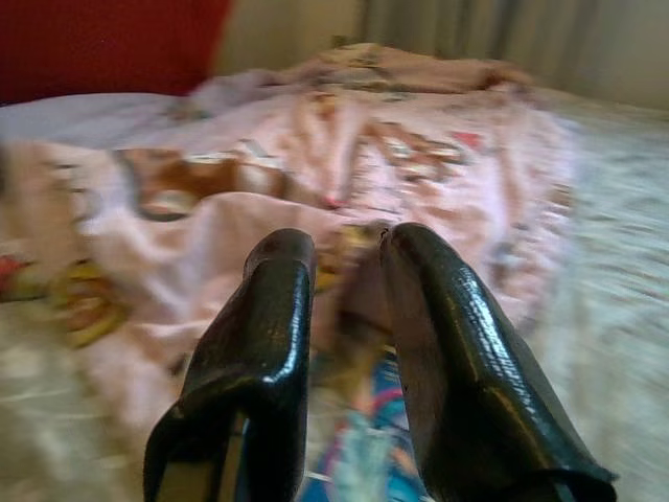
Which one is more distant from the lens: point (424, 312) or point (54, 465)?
point (54, 465)
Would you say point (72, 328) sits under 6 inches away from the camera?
no
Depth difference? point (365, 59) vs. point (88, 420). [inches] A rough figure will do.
32
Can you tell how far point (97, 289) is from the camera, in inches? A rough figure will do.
14
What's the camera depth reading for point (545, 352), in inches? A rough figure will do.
15
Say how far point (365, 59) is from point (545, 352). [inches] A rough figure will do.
37
